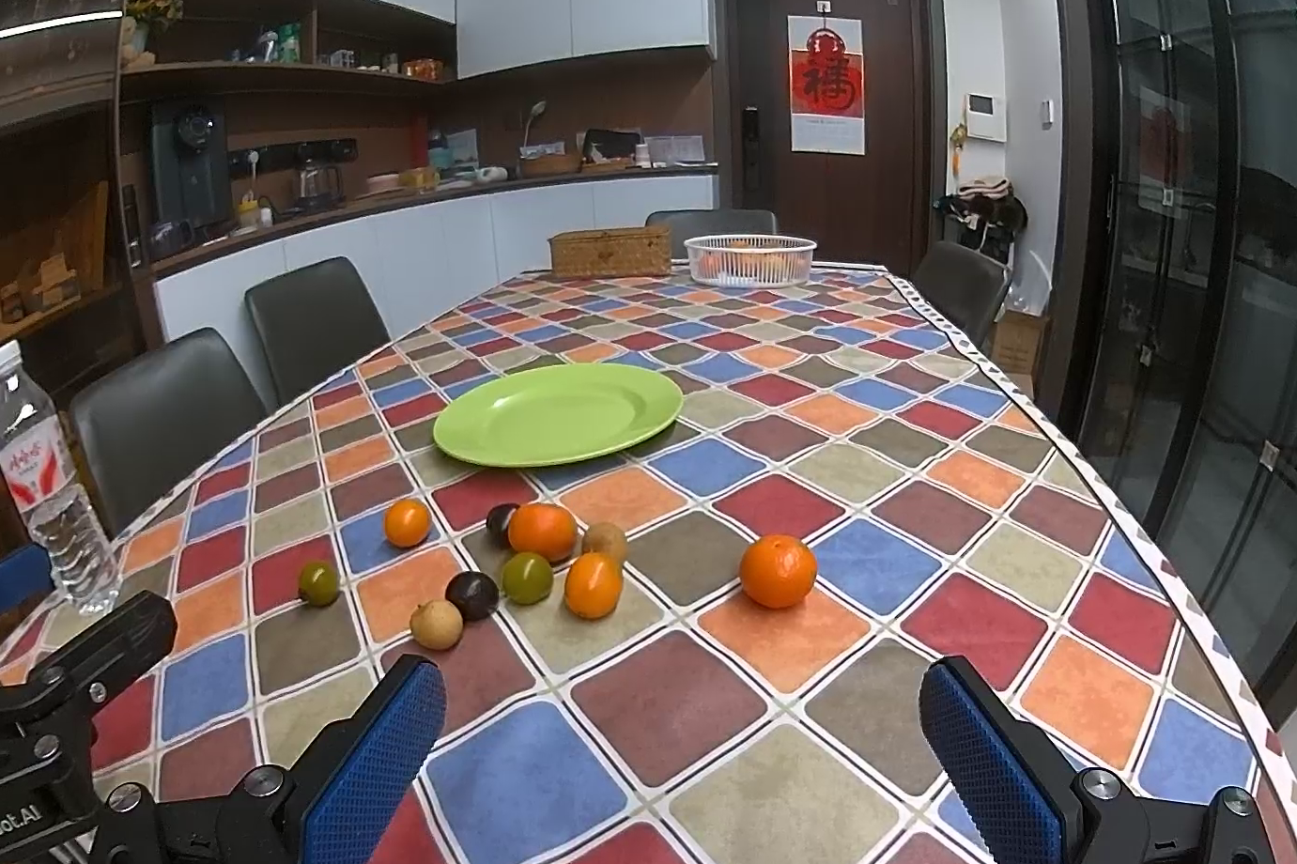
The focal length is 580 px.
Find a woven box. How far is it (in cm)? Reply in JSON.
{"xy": [578, 253], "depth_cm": 111.7}
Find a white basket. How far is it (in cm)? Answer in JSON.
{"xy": [729, 261], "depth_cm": 96.1}
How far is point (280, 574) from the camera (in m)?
0.319
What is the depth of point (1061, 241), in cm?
153.0
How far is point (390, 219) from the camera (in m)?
1.405
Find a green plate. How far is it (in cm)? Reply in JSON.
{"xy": [557, 413], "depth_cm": 50.9}
